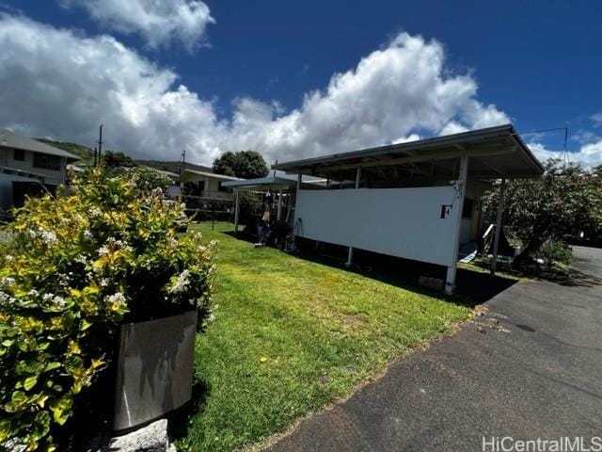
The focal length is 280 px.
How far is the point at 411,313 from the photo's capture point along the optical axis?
4871 millimetres

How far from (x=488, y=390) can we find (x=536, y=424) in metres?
0.46

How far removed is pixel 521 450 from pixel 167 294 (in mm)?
2898

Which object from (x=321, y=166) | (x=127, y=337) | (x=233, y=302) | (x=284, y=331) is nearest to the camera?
(x=127, y=337)

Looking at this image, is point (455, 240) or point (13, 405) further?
point (455, 240)

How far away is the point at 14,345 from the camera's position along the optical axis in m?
1.41

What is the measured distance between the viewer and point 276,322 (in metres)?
4.09

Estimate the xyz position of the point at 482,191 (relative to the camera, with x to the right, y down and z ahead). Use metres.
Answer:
(8.17, -1.55, 12.45)

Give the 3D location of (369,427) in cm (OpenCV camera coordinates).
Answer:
(55, 163, 222)

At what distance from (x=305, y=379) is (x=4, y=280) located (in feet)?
8.02

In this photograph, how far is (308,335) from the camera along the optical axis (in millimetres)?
3732

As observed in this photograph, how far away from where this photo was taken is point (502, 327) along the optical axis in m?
4.56

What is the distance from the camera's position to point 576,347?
402 cm

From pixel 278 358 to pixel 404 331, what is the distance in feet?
6.57

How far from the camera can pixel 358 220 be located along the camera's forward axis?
8.74m

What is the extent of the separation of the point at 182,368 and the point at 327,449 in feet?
3.94

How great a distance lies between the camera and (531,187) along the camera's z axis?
31.4ft

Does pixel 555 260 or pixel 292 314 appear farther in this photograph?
pixel 555 260

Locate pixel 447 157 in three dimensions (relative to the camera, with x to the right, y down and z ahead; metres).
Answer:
(3.66, -1.70, 6.89)

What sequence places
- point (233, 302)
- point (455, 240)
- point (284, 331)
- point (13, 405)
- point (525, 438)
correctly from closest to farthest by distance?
point (13, 405)
point (525, 438)
point (284, 331)
point (233, 302)
point (455, 240)

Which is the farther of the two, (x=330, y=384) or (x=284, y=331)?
(x=284, y=331)

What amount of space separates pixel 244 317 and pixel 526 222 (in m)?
10.3

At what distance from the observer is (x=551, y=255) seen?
37.9 ft
